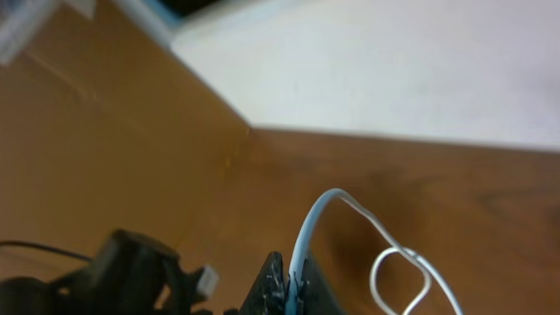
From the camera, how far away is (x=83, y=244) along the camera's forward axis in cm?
78.2

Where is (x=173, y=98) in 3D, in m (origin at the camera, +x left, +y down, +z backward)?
(0.296, -0.163, -0.887)

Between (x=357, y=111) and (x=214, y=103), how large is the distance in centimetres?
47.8

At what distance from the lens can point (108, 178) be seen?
80.3cm

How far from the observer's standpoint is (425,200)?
21.89 inches

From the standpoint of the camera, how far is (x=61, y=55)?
704 mm

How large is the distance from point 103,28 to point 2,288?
2.183 feet

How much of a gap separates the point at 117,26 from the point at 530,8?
80.4 cm

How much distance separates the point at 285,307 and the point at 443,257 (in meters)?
0.511

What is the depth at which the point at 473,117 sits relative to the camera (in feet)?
1.675

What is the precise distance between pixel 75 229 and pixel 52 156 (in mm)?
184

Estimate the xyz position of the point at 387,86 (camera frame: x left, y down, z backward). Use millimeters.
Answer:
(-188, -122, -552)

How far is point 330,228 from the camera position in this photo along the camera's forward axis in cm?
64.7

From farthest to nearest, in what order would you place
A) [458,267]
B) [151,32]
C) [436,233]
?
[151,32] → [436,233] → [458,267]

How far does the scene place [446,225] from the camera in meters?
0.511

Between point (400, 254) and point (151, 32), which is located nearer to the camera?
point (400, 254)

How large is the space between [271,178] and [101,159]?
0.426 metres

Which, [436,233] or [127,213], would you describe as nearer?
[436,233]

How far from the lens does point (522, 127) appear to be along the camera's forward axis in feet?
1.555

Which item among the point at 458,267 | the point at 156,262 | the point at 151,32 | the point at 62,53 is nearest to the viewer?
the point at 156,262

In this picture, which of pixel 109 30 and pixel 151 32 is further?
pixel 151 32

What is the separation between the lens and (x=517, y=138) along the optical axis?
1.641 feet

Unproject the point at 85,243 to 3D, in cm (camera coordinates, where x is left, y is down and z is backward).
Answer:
(48.3, 21.5, -78.6)
